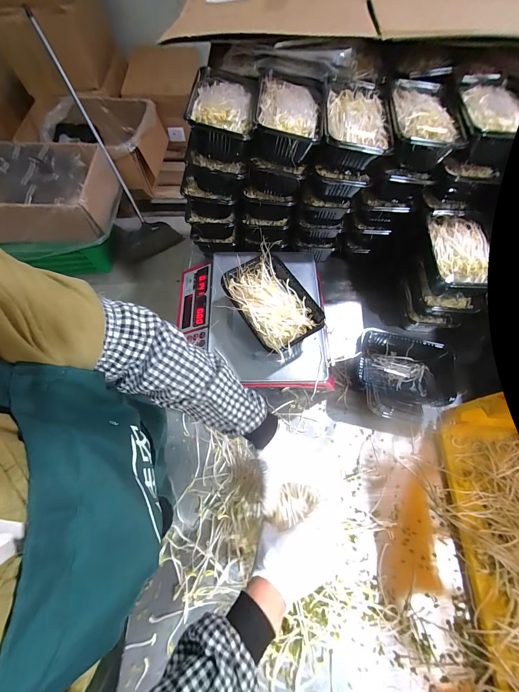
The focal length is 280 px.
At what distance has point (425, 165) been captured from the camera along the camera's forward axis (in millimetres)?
518

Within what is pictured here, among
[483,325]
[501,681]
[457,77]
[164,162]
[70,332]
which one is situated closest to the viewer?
[70,332]

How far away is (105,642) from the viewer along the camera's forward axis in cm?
23.5

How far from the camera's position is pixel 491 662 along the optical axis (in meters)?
0.413

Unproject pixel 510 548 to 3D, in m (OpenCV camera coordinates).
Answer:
(0.398, 0.321, 0.450)

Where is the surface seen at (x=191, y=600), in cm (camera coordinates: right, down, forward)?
(-10.9, 40.8, 45.5)

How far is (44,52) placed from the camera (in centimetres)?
137.8

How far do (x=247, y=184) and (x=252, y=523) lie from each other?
0.614 metres

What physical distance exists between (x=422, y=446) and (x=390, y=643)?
1.011ft

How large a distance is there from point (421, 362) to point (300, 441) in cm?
30.1

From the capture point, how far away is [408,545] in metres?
0.492

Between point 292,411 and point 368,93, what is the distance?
0.626m

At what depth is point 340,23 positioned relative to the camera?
2.189 feet

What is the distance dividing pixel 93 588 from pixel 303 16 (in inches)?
39.82

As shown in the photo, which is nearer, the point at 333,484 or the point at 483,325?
the point at 333,484

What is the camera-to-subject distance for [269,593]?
339 millimetres

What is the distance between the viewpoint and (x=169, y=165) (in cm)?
189.6

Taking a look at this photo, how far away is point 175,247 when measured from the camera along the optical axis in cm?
177.2

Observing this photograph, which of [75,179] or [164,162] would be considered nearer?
[75,179]

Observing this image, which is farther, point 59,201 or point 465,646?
point 59,201

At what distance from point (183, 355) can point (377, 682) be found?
56.2 cm

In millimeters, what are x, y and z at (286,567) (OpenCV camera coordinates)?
(36, 292, 374)

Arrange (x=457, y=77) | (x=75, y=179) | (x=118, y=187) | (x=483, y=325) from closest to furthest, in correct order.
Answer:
(x=457, y=77), (x=483, y=325), (x=75, y=179), (x=118, y=187)
